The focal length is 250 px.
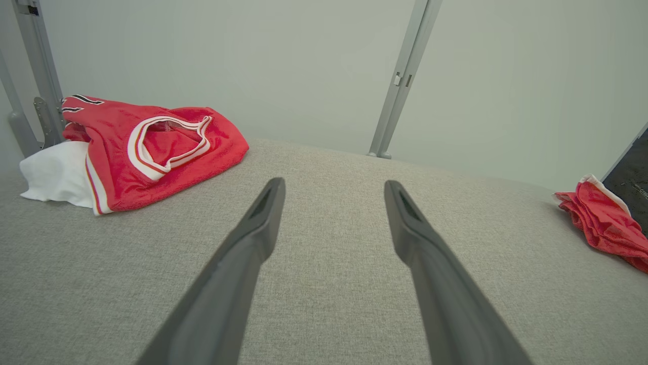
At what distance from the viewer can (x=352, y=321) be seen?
20.2 cm

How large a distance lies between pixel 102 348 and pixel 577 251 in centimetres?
55.8

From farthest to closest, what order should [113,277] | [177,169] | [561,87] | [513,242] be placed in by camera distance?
[561,87] > [513,242] > [177,169] > [113,277]

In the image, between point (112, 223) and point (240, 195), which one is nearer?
point (112, 223)

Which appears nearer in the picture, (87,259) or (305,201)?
(87,259)

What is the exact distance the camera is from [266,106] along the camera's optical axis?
0.722 meters

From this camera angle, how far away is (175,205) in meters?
0.268

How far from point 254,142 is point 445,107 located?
608 millimetres

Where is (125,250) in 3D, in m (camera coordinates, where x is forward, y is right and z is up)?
(0.214, -0.176, -0.068)

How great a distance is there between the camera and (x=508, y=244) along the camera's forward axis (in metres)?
0.322

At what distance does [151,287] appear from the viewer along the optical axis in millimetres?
192

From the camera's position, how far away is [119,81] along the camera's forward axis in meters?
0.665

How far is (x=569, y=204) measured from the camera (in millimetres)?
418

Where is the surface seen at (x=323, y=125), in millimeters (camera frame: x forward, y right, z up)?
(759, 1, 149)

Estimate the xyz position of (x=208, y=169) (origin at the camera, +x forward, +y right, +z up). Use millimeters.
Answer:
(315, -146, 6)

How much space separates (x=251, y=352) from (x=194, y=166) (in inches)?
8.75

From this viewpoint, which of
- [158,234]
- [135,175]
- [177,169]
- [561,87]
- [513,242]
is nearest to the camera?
[158,234]

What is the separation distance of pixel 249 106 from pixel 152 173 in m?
0.495

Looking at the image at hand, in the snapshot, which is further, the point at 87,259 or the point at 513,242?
the point at 513,242

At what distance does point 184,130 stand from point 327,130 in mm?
464

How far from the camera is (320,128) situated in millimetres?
764

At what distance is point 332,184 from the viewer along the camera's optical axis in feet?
1.171

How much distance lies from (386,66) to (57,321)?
75.0cm
